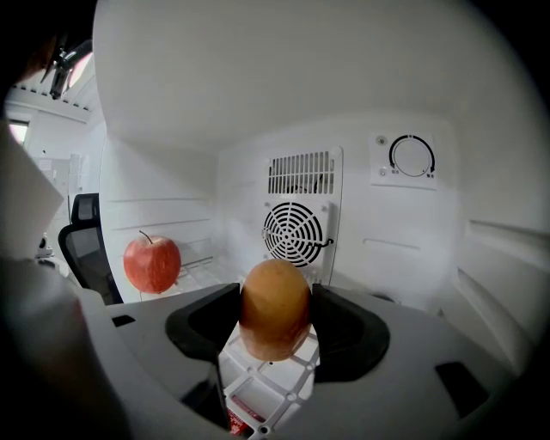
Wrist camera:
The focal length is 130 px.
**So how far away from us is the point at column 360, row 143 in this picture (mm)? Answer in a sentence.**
In camera coordinates, the point at column 360, row 143 has a depth of 97 millimeters.

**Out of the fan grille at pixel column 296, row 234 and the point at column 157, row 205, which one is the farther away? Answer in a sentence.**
From the camera's viewpoint, the farther of the fan grille at pixel column 296, row 234 and the point at column 157, row 205 is the point at column 157, row 205.

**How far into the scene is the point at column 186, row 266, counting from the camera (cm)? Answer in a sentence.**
Seen from the camera, the point at column 186, row 266 lies at a depth of 21.7 centimeters.

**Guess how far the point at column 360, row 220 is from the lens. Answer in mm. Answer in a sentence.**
Seen from the camera, the point at column 360, row 220 lies at a depth of 105 millimeters.

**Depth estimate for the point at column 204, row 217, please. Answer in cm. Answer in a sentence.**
The distance between the lens and the point at column 204, row 217 is 23.4 centimeters.

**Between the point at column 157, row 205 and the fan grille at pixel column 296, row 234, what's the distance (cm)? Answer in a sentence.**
The 3D distance between the point at column 157, row 205 and the fan grille at pixel column 296, row 234 comes to 21.3 centimeters.

